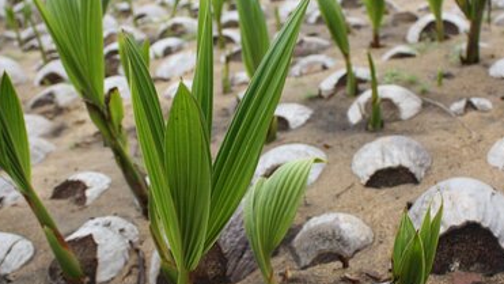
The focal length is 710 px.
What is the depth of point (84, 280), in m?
1.335
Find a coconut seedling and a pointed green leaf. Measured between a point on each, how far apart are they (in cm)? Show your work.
Coconut seedling: pixel (193, 162), depth: about 81.6 cm
Pointed green leaf: pixel (189, 173), depth: about 82.3 cm
Gap in the image plane: about 1.4 cm
Depth gap = 82.3 - 81.6 = 0.7 cm
Straight-line distance = sqrt(gap in the image plane^2 + depth gap^2) = sqrt(1.4^2 + 0.7^2) = 1.6 cm
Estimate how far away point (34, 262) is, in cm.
145.8
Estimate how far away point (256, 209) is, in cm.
108.1
